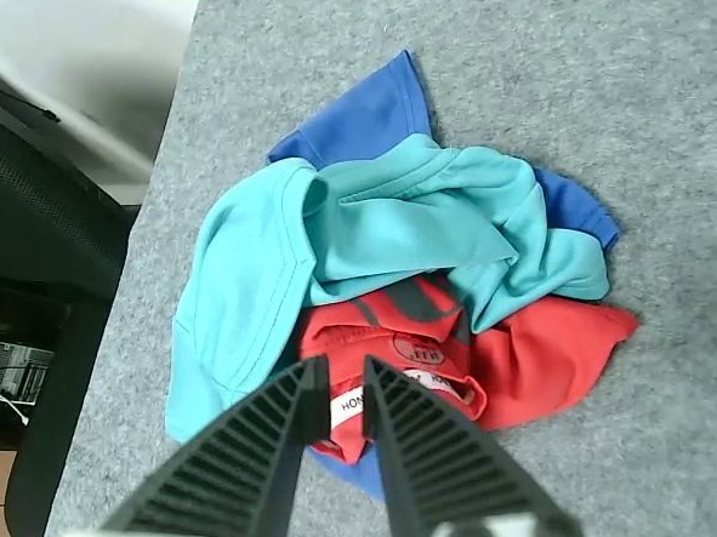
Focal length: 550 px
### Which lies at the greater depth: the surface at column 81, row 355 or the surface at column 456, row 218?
the surface at column 81, row 355

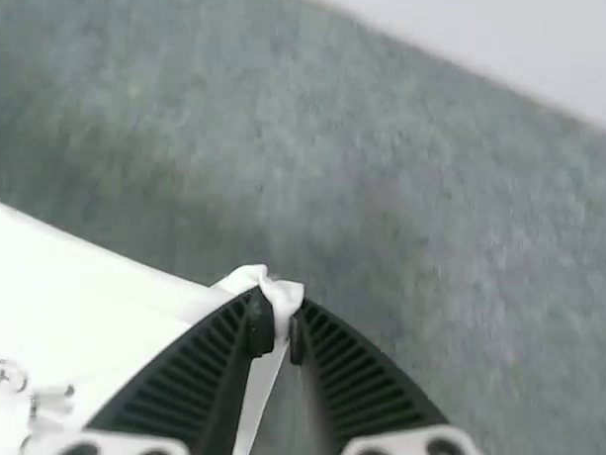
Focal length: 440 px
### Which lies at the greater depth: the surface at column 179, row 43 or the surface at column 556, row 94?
the surface at column 556, row 94

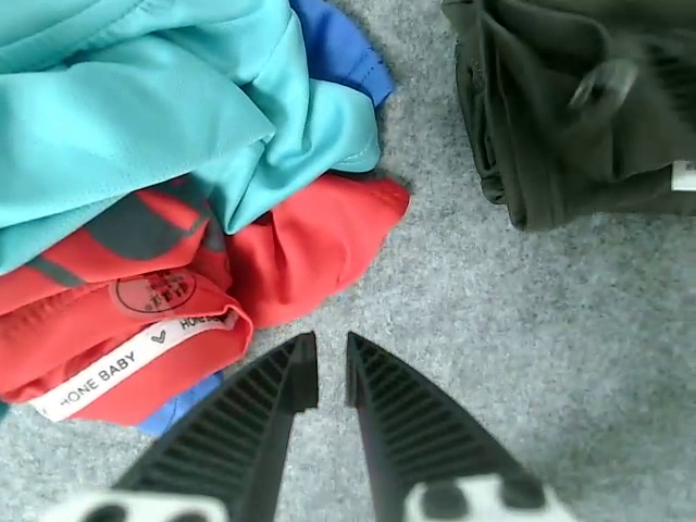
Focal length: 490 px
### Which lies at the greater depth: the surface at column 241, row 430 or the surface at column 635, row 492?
the surface at column 635, row 492

